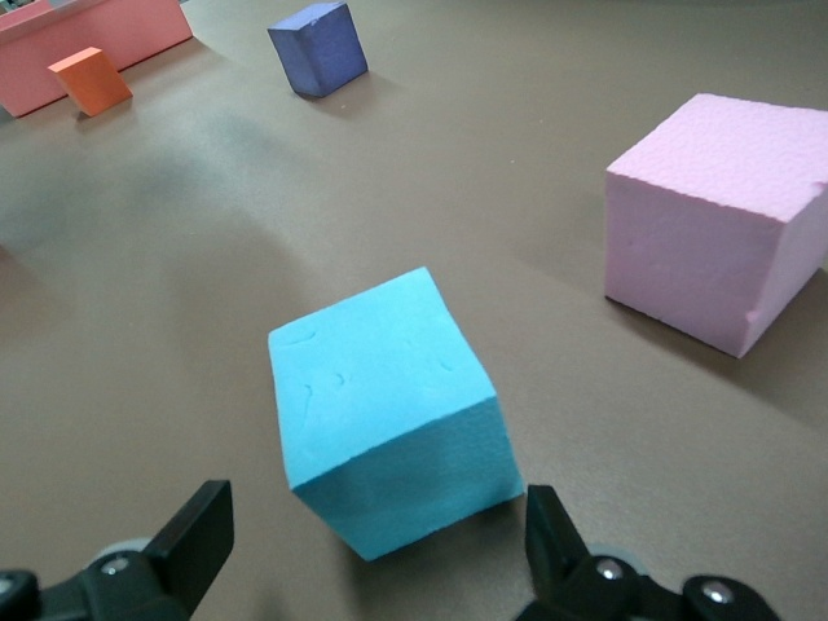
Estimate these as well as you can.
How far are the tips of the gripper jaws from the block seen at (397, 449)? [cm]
Around 3.7 centimeters to the block seen at (397, 449).
